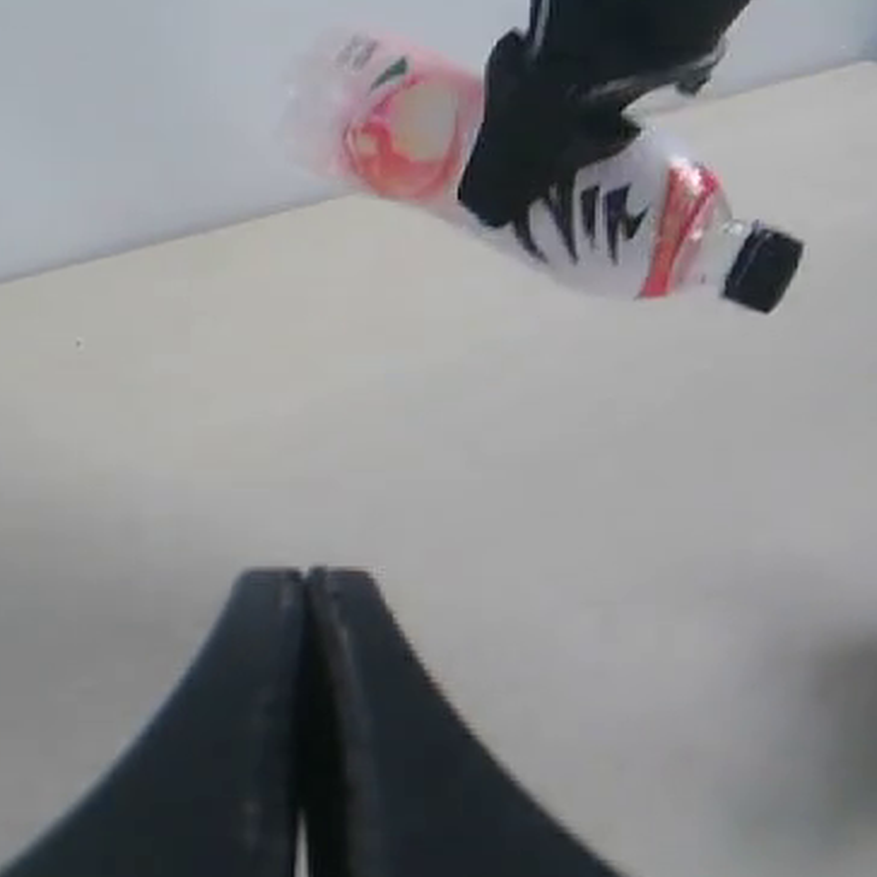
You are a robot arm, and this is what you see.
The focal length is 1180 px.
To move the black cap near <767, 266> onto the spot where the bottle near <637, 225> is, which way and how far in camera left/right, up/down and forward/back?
4.1 cm to the left / 1.3 cm up / 0.0 cm back

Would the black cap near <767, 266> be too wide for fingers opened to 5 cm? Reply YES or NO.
NO

